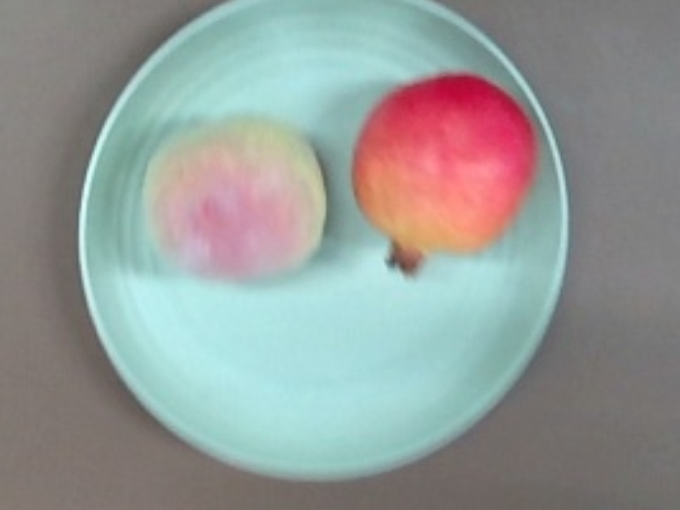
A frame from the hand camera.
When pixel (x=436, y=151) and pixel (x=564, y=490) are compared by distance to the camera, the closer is pixel (x=436, y=151).
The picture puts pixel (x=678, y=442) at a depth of 21.0 in.
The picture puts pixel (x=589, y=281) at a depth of 20.2 in.
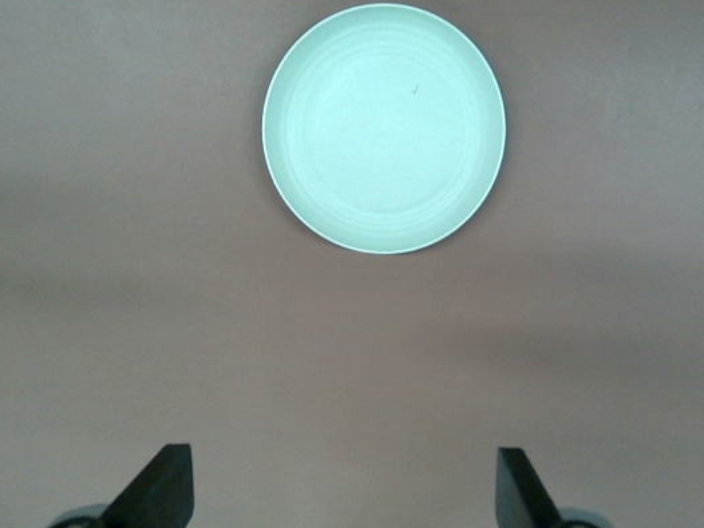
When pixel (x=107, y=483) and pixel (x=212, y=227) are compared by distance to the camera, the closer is pixel (x=212, y=227).
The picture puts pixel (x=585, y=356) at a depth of 21.6 in.
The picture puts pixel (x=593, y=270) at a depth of 20.7 in.
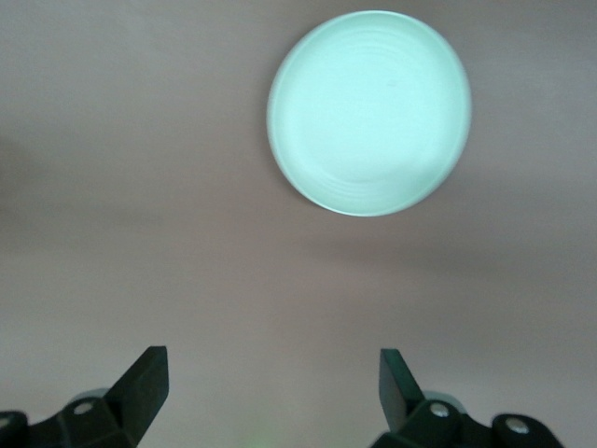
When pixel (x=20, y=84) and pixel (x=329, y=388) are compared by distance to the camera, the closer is pixel (x=20, y=84).
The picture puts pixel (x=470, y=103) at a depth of 16.9 in.
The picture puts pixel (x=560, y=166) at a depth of 17.8 in.
